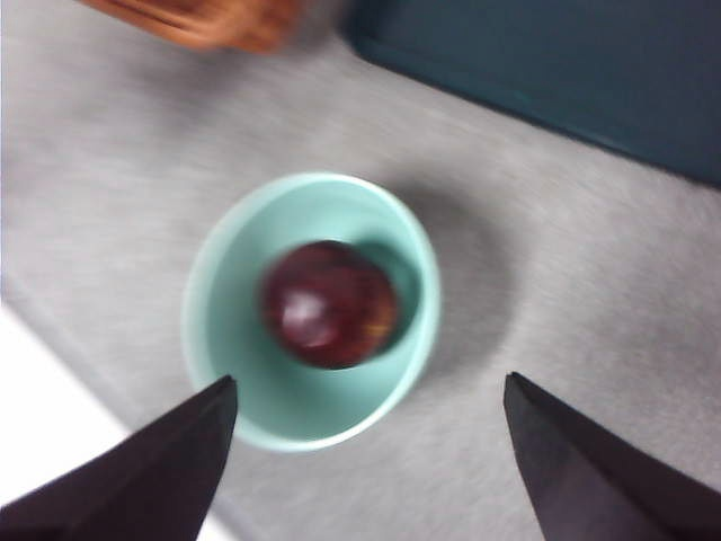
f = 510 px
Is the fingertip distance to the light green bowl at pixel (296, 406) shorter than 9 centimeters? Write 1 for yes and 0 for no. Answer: 0
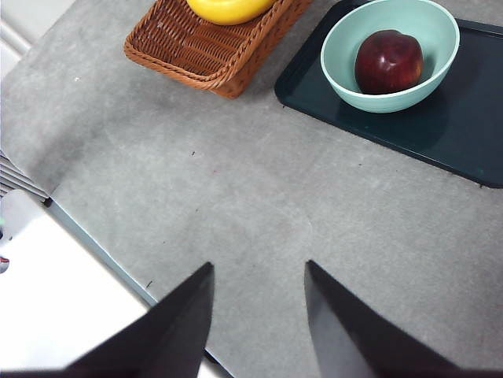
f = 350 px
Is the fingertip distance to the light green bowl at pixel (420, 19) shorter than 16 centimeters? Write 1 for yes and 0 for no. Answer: 0
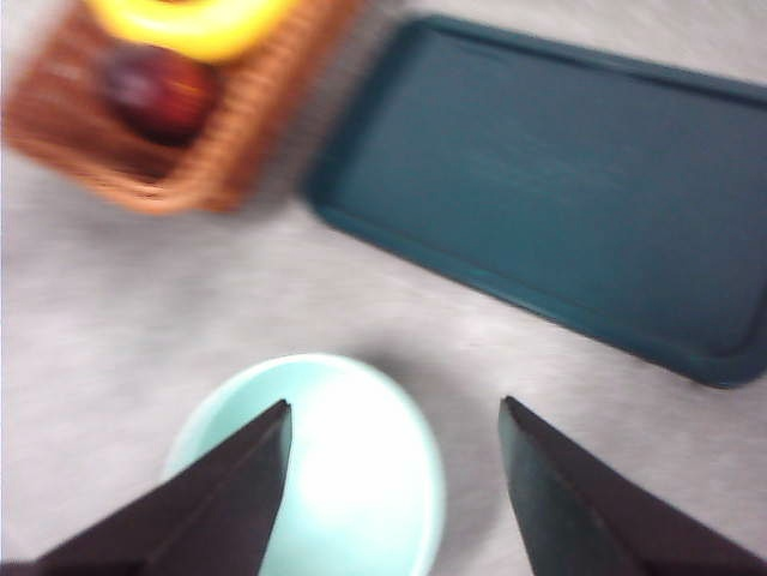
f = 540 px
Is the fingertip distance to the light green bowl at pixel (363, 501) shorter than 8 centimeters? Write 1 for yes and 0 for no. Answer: 0
